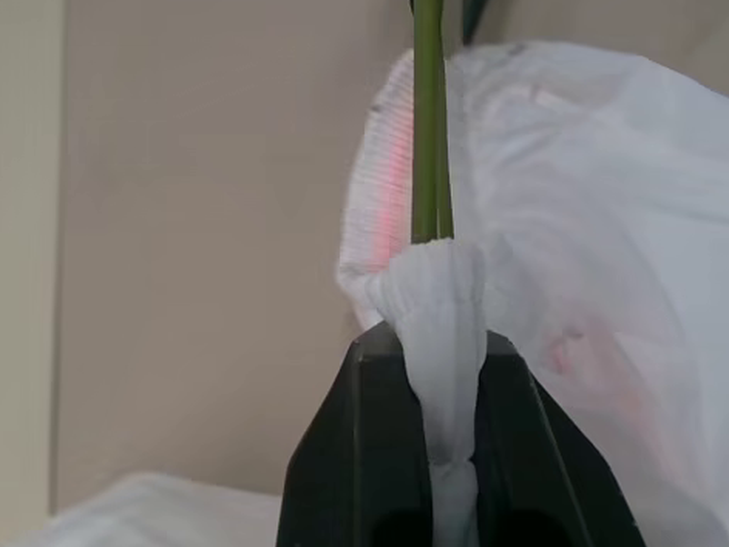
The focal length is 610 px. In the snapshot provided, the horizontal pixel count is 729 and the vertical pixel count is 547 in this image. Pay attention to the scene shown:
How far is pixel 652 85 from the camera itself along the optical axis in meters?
0.259

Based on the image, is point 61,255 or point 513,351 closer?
point 513,351

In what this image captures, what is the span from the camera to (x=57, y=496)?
26.8 centimetres

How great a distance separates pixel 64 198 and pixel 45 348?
0.314 ft

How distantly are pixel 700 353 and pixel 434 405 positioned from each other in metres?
0.179

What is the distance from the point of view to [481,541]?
62mm

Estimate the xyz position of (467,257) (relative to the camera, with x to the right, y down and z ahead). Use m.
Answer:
(0.012, -0.002, 0.074)

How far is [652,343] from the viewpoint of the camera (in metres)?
0.215

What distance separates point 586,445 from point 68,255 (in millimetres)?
331

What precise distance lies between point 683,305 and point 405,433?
0.193m

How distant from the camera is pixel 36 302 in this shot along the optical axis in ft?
1.075

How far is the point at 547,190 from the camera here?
249mm

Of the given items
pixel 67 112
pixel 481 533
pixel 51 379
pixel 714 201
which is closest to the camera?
pixel 481 533

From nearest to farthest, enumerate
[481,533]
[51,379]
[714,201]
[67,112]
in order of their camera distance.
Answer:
[481,533], [714,201], [51,379], [67,112]

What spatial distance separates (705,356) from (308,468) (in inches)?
7.58

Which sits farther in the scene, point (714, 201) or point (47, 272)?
point (47, 272)

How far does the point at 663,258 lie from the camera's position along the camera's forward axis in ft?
0.752

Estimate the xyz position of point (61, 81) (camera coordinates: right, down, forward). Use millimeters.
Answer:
(-204, -130, 411)

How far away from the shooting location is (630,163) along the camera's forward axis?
0.248 m

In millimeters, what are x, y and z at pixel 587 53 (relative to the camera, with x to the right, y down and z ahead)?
(97, -96, 267)

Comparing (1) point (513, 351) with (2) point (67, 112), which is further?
(2) point (67, 112)

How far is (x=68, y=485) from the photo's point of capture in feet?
0.881

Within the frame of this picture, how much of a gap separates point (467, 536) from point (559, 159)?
0.711ft
